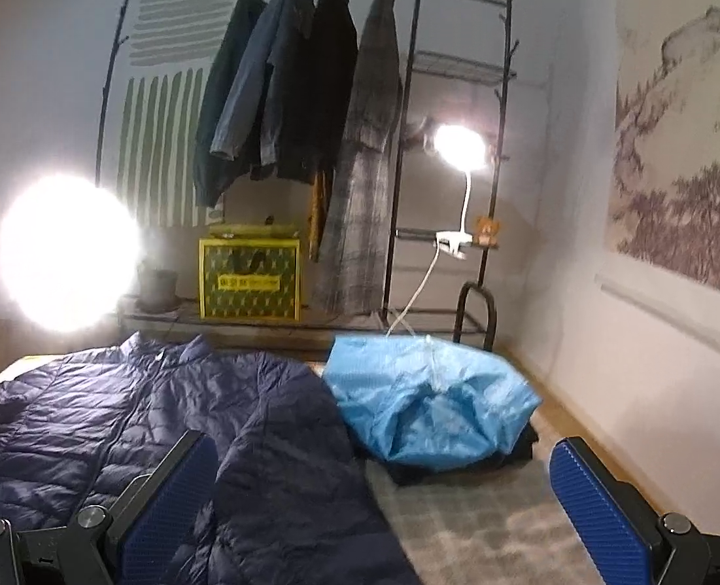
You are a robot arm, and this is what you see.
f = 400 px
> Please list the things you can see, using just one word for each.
jacket, gripper, lamp, rack, box, clothes, picture, wall
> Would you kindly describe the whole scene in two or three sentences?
A dark quilted jacket and a crumpled light blue item lie on a checked surface, with blue-padded gripper fingers in the foreground. Behind them, clothes hang from a dark metal rack near a yellow and green patterned box, and two bright lights are glowing. A landscape picture hangs on the right-hand wall.
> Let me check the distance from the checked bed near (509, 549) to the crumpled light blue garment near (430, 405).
24.1 centimetres.
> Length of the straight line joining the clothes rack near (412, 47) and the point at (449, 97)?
24.2 centimetres.
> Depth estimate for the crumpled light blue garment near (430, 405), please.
56.7 centimetres.
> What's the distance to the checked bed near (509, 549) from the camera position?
38.6 centimetres.
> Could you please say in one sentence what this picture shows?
A two-fingered gripper reaches over a bed or similar surface with clothing laid on it, in a room with a rack of hanging clothes at the back.
